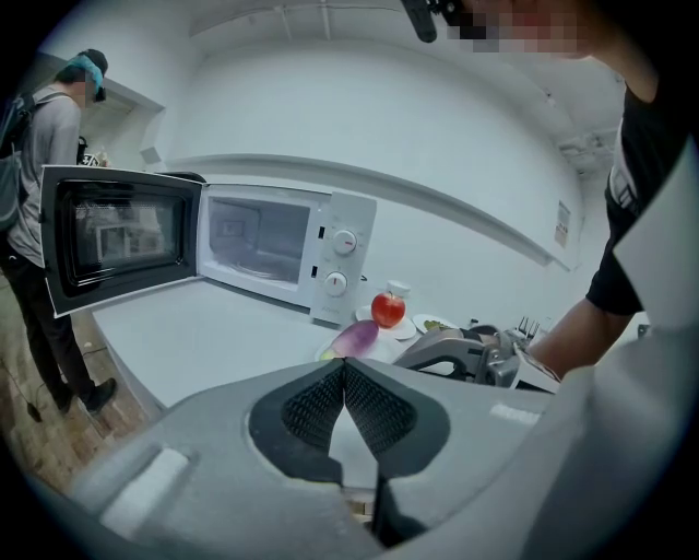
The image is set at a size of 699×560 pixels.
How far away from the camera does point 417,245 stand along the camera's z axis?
1.392m

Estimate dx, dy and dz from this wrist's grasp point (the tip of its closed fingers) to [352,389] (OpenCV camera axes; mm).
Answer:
(-4, 14, -22)

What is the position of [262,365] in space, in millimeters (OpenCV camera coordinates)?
(-117, 124, 201)

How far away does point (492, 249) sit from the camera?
4.490ft

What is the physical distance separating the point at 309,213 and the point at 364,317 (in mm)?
258

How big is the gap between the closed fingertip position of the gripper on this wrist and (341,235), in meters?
0.199

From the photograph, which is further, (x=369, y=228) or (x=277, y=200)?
(x=277, y=200)

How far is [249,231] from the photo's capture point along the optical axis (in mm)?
557

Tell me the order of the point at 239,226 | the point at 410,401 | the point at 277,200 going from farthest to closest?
the point at 239,226
the point at 277,200
the point at 410,401

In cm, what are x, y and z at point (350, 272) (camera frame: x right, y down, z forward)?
(0.7, -0.8, 29.5)

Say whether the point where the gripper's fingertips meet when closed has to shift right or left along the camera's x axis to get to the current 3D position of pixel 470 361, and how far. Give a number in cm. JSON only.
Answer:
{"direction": "right", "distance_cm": 13.1}

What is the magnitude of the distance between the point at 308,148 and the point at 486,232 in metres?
1.806

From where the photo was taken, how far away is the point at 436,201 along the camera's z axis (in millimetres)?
1285

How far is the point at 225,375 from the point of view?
16.4 cm

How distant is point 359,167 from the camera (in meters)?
1.144

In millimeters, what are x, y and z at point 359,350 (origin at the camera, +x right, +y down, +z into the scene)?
(20, 110, 236)

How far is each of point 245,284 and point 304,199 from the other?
24.0cm

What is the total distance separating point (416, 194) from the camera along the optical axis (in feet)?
4.188

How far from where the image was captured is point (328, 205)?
29.7 cm

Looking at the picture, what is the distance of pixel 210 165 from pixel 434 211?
226.7cm

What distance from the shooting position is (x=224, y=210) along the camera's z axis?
39.5cm

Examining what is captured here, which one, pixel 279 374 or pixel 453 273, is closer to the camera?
pixel 279 374

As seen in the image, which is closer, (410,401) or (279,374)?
(410,401)

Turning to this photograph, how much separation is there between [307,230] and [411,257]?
1292mm

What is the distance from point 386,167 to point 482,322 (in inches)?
76.38

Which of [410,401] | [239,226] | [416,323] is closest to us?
[410,401]

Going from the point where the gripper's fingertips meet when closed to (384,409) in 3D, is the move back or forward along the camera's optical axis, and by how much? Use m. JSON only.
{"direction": "back", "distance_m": 0.048}
